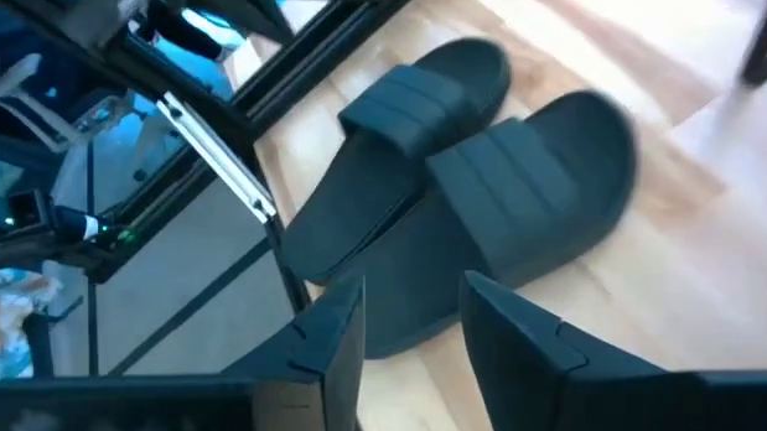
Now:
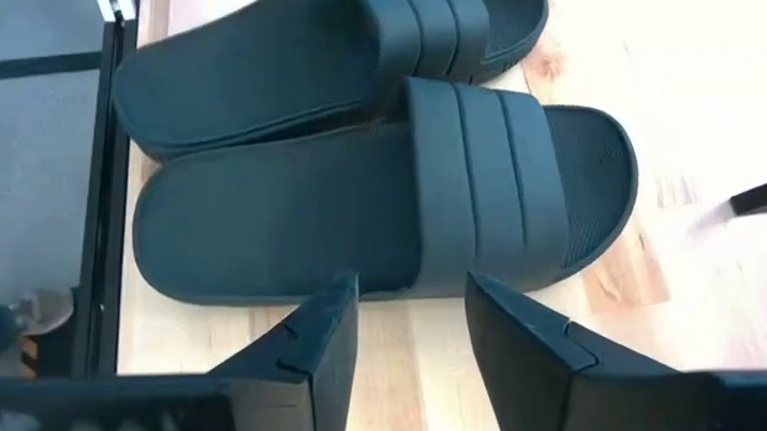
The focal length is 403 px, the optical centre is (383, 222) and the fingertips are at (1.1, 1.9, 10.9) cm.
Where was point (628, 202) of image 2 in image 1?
[630, 148]
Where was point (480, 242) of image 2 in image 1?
[520, 229]
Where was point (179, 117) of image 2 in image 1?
[321, 253]
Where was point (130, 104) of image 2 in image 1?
[295, 261]
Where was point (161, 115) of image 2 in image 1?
[313, 258]
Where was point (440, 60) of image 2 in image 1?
[446, 132]
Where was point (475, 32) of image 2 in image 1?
[456, 105]
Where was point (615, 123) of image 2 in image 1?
[591, 93]
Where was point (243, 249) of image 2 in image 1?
[392, 310]
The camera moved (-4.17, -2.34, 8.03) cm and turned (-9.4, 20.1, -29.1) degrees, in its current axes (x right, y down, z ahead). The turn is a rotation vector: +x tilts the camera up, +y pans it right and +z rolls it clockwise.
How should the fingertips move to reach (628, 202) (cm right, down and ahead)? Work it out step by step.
In image 1: (630, 148)
Lens distortion: small
Corrected for the turn = (630, 148) rotated by (9.4, -20.1, 29.1) degrees = (491, 178)
Parallax in x = 491 - 628 = -137 px
Pixels from centre = 491 - 383 = 108 px
Depth = (focal length × move right - pixels from centre × move ahead) / parallax = (403 × (-4.17) - 108 × 8.03) / (-137) = (-1680.51 - 867.24) / (-137) = -2547.75 / (-137) = 18.6 cm
Right of the camera = (x - centre x) × depth / focal length = (628 - 383) × 18.6 / 403 = 11.3 cm
Down from the camera = (y - centre y) × depth / focal length = (202 - 222) × 18.6 / 403 = -0.9 cm
Offset = (right, down, depth) - fingertips = (11.3, -0.9, 18.6) - (1.1, 1.9, 10.9) = (10.2, -2.8, 7.7) cm
If I closed now, would that point be between the fingertips? no
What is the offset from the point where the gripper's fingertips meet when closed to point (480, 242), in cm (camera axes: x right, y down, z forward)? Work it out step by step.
In image 1: (520, 229)
Lens distortion: small
Corrected for the turn = (520, 229) rotated by (9.4, -20.1, 29.1) degrees = (376, 194)
Parallax in x = 376 - 480 = -104 px
Pixels from centre = 376 - 383 = -7 px
Depth = (focal length × move right - pixels from centre × move ahead) / parallax = (403 × (-4.17) - (-7) × 8.03) / (-104) = (-1680.51 - (-56.21)) / (-104) = -1624.3 / (-104) = 15.6 cm
Right of the camera = (x - centre x) × depth / focal length = (480 - 383) × 15.6 / 403 = 3.8 cm
Down from the camera = (y - centre y) × depth / focal length = (242 - 222) × 15.6 / 403 = 0.8 cm
Offset = (right, down, depth) - fingertips = (3.8, 0.8, 15.6) - (1.1, 1.9, 10.9) = (2.7, -1.1, 4.7) cm
If I closed now, would that point be between the fingertips? no
